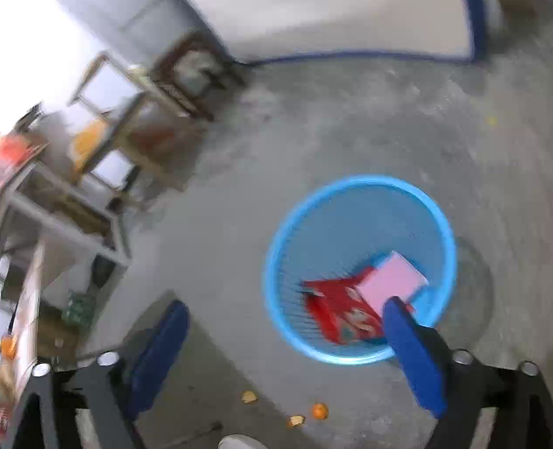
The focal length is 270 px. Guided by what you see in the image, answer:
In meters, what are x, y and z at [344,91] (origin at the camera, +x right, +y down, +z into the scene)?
(0.231, -0.464, 0.838)

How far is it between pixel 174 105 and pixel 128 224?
2.281 feet

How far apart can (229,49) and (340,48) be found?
0.81 metres

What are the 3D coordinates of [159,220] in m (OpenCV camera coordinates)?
(-0.527, -0.018, 1.141)

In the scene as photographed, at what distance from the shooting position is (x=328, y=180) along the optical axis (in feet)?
2.27

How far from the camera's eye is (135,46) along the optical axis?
1.29 m

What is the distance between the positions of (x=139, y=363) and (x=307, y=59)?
1351 millimetres

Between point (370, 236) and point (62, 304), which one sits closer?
point (370, 236)

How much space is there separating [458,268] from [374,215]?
0.20 meters

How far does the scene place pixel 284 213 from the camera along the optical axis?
0.73 metres

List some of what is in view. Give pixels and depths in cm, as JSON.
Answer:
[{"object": "pink box", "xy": [394, 282], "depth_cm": 43.1}, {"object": "red packet", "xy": [339, 308], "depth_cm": 39.5}]

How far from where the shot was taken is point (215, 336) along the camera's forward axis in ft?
2.18

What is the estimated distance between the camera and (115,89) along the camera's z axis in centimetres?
173.3

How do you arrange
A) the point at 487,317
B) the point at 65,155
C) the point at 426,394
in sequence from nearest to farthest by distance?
the point at 426,394, the point at 487,317, the point at 65,155

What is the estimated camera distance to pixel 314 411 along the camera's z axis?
436mm

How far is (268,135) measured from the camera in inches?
37.57

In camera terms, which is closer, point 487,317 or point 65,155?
point 487,317

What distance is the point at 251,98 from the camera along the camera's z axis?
1207mm
